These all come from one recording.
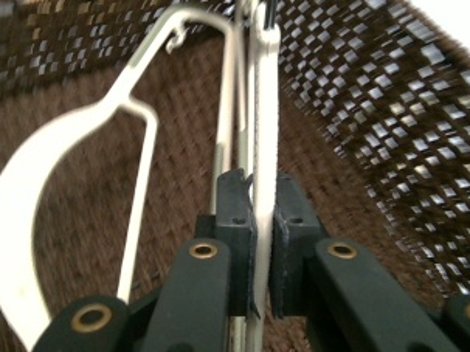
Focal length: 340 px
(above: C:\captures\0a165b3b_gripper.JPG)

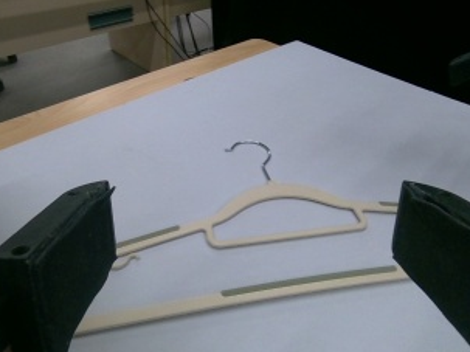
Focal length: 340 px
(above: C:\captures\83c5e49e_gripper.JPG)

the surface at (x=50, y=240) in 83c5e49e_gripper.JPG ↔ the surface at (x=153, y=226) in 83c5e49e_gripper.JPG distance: 10 inches
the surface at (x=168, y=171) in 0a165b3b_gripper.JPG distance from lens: 10 inches
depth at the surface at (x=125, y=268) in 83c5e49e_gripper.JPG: 11 inches
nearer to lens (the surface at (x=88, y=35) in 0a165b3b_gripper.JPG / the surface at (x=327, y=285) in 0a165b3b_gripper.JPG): the surface at (x=327, y=285) in 0a165b3b_gripper.JPG
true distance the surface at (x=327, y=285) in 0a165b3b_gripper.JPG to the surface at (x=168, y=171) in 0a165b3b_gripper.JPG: 8 inches
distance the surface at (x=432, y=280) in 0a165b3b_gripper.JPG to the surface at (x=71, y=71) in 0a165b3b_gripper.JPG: 12 inches
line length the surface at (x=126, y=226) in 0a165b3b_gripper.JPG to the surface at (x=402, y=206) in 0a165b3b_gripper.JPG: 7 inches
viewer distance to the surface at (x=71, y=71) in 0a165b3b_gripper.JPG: 11 inches
